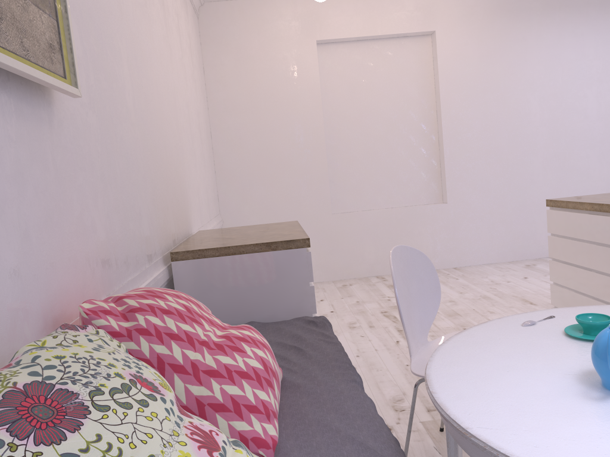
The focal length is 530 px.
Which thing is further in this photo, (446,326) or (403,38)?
(403,38)

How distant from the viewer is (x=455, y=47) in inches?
214

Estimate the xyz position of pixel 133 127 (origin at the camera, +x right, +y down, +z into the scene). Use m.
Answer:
(-0.71, -0.42, 2.18)

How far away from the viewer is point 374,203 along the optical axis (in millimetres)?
5674

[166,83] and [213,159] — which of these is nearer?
[166,83]

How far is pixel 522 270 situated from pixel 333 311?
6.91 feet

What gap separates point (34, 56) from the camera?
1124 mm

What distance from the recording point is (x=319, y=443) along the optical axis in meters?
1.30

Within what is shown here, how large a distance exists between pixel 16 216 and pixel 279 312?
1.55m

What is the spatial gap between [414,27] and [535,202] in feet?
7.36

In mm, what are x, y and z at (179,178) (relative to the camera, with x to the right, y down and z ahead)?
(-756, -300, 3187)

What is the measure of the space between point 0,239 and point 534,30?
18.8 ft

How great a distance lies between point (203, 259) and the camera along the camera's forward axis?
247 centimetres

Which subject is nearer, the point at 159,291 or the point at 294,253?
the point at 159,291

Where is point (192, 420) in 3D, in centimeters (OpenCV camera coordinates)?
(-18, 30, 83)

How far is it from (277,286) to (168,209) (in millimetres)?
731

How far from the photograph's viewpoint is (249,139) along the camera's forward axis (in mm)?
5383

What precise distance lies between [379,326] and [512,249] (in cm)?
257

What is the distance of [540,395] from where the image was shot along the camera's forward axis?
3.66 feet

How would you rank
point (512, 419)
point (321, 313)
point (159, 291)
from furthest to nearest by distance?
point (321, 313) > point (159, 291) > point (512, 419)

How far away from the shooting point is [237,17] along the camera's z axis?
5.26 m

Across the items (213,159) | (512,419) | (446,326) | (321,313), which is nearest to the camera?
(512,419)

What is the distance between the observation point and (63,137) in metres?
1.41
